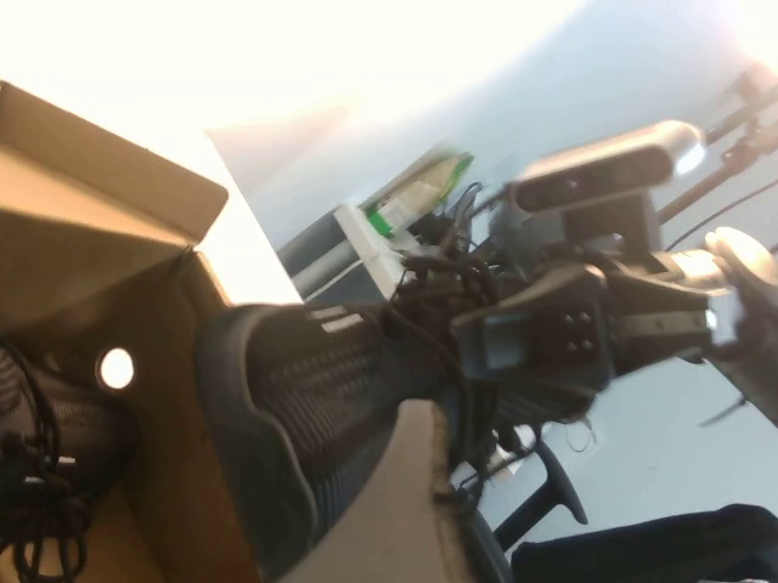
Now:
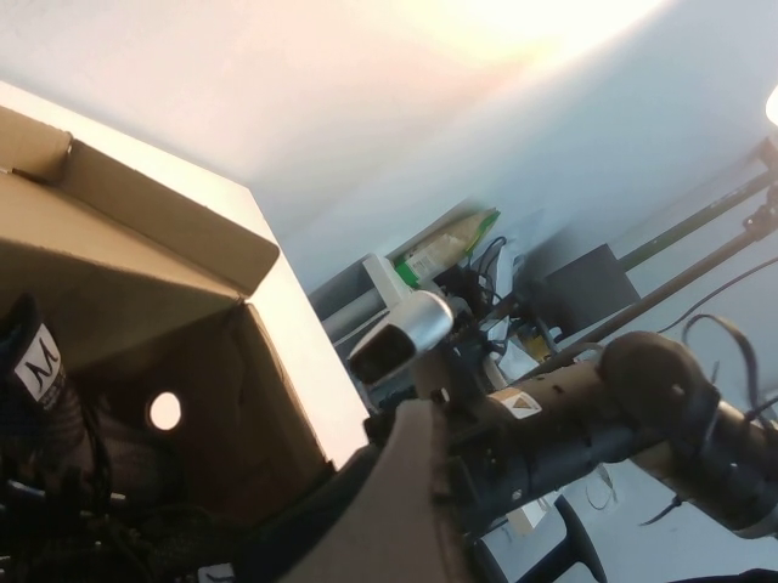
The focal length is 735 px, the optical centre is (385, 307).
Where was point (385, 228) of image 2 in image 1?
[356, 176]
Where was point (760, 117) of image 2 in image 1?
[732, 54]
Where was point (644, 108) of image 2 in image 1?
[618, 43]
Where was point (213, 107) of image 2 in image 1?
[162, 48]
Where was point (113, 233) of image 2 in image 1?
[46, 180]
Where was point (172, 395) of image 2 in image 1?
[122, 351]
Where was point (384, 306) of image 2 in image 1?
[357, 258]
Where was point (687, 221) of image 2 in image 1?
hidden
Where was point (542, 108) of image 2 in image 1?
[513, 44]
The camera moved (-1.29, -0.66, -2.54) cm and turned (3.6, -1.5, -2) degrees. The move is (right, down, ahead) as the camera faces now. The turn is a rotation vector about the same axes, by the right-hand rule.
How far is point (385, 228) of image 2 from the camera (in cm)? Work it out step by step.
In image 1: (356, 176)
Lens distortion: small
Without the rotation = (356, 176) rotated by (-3.6, 1.5, 2) degrees = (379, 223)
Disparity in x = 379 − 385 = -6 px, too small to triangulate
Depth by eye ≈ 141.1 cm
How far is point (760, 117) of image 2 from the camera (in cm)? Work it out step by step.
In image 1: (732, 54)
Lens distortion: small
Without the rotation = (732, 54) rotated by (-3.6, 1.5, 2) degrees = (757, 114)
Disparity in x = 757 − 760 = -3 px, too small to triangulate
Depth by eye ≈ 203.2 cm
